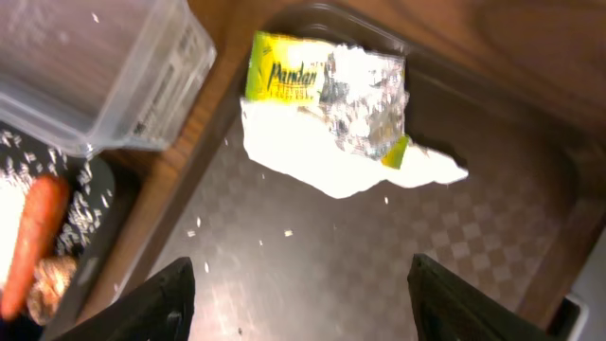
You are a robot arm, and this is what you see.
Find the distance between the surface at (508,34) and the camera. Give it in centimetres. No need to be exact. I'd estimate 25 centimetres.
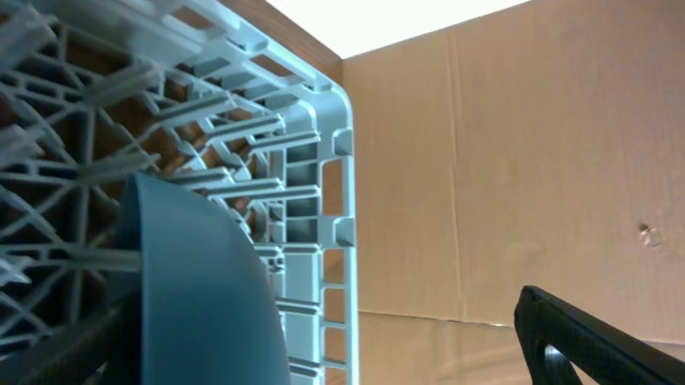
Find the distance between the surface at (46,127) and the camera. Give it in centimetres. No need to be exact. I'd estimate 21 centimetres.
